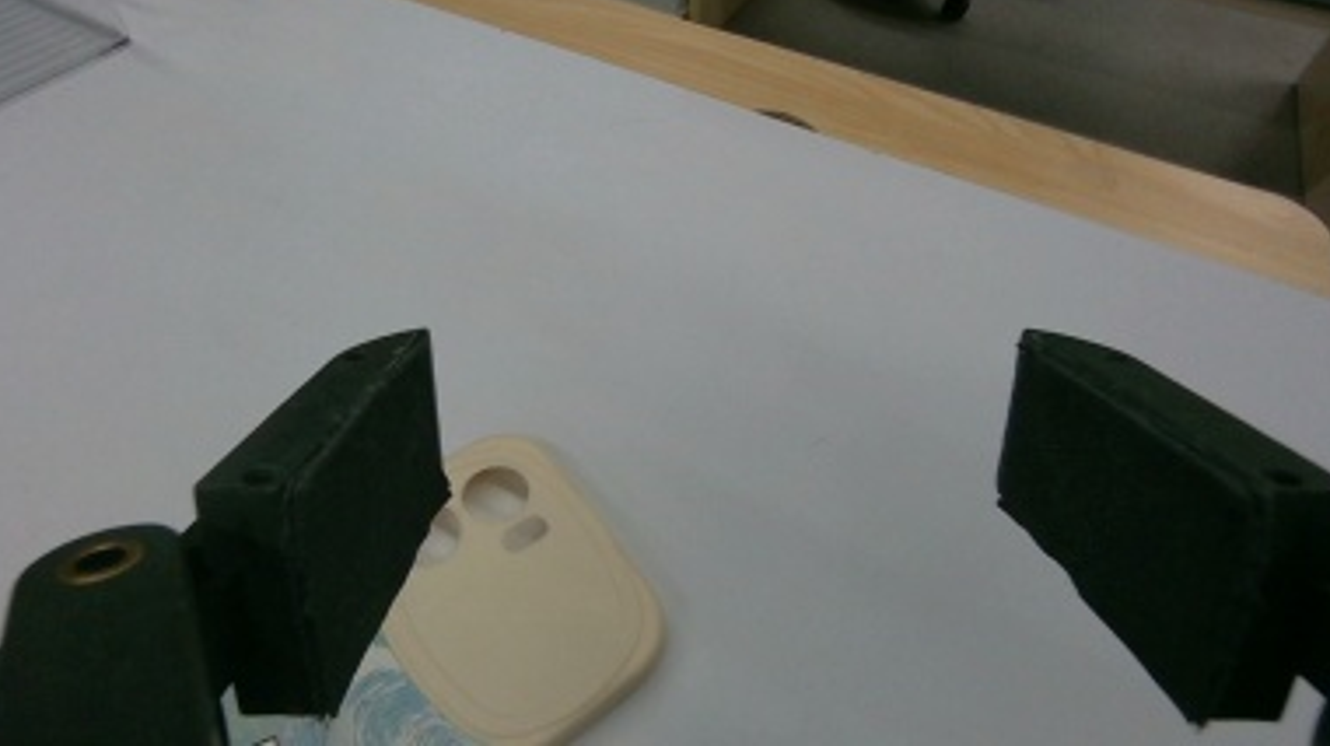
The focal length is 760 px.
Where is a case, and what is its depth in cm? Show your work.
Pixel: (526, 604)
Edge pixels: (414, 678), (603, 521)
Size in pixels = √((603 - 414)² + (678 - 521)²) = 246 px
Physical size ≈ 6.2 cm
Depth = focal length · physical size / size in pixels = 760 · 6.2 / 246 = 19.2 cm
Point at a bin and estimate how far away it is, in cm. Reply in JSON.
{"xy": [1, 26], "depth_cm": 33.7}
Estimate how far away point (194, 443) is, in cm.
23.1
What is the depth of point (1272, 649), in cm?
6.6
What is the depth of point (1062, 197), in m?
0.352
